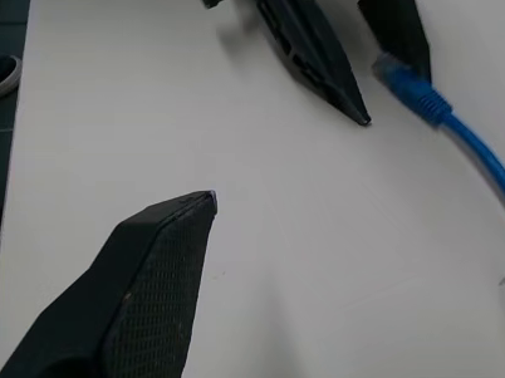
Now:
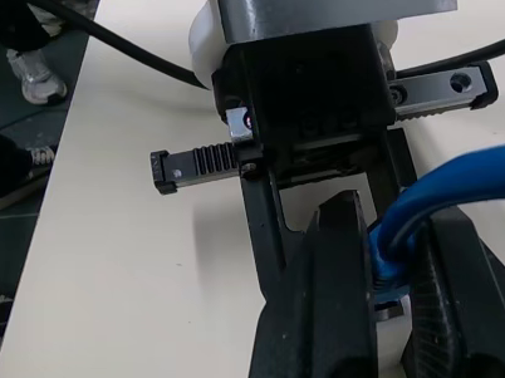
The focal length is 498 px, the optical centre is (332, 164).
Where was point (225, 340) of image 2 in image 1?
hidden
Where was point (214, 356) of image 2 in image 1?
hidden
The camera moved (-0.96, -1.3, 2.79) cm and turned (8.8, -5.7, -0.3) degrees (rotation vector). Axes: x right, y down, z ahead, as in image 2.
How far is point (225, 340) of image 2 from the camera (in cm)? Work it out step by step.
Match in image 1: hidden, so can't triangulate
Depth by eye ≈ 15.8 cm
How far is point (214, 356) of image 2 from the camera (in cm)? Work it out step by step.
Match in image 1: hidden, so can't triangulate
Depth by eye ≈ 15.6 cm
